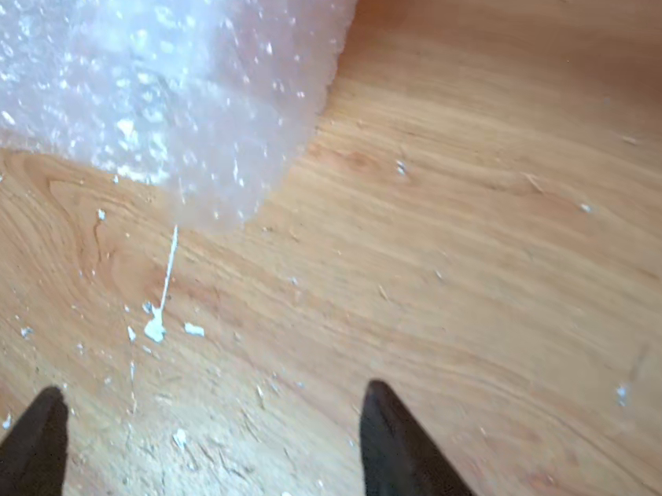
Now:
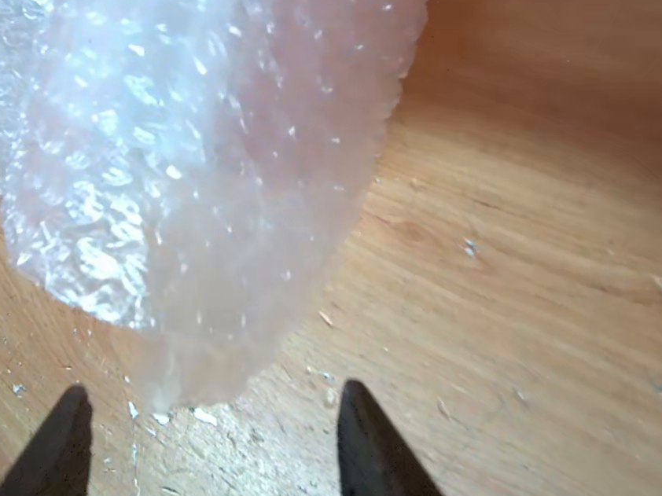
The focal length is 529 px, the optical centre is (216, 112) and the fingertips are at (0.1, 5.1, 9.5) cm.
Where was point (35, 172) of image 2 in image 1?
[84, 82]
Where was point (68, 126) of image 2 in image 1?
[106, 50]
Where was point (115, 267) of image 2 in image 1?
[145, 141]
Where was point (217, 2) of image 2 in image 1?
out of view
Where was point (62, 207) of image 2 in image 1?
[105, 103]
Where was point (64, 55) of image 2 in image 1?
out of view
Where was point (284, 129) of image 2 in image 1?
[263, 46]
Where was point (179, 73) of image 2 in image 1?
[192, 5]
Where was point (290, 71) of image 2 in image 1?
[267, 6]
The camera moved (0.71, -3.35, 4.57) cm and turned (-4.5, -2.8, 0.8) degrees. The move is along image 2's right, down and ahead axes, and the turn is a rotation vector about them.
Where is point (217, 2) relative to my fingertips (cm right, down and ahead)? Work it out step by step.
Match in image 1: out of view, so can't triangulate
Depth ≈ 10.7 cm
Right of the camera = (x − centre x) × depth / focal length = (217 − 216) × 10.7 / 529 = 0.0 cm
Down from the camera = (y − centre y) × depth / focal length = (2 − 112) × 10.7 / 529 = -2.2 cm
Offset = (right, down, depth) − fingertips = (0.0, -2.2, 10.7) − (0.1, 5.1, 9.5) = (-0.1, -7.3, 1.2) cm
Is that point where the fingertips would close? no
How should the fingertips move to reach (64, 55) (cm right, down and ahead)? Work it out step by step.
Match in image 1: out of view, so can't triangulate
Depth ≈ 12.5 cm
Right of the camera = (x − centre x) × depth / focal length = (64 − 216) × 12.5 / 529 = -3.6 cm
Down from the camera = (y − centre y) × depth / focal length = (55 − 112) × 12.5 / 529 = -1.3 cm
Offset = (right, down, depth) − fingertips = (-3.6, -1.3, 12.5) − (0.1, 5.1, 9.5) = (-3.7, -6.4, 3.0) cm
Is that point where the fingertips would close? no
